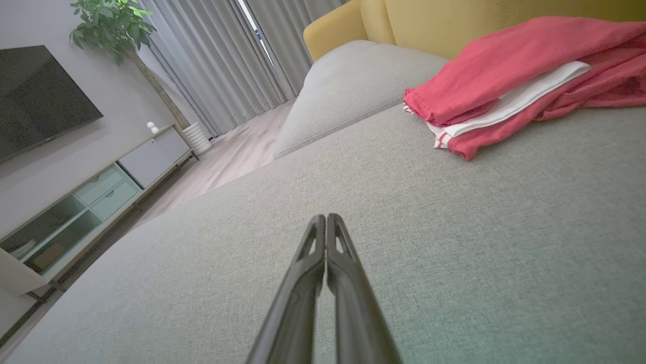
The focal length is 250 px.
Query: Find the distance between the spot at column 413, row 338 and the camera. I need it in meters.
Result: approximately 0.14 metres
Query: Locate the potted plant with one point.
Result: column 108, row 23
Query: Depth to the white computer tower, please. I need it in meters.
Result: no white computer tower in view
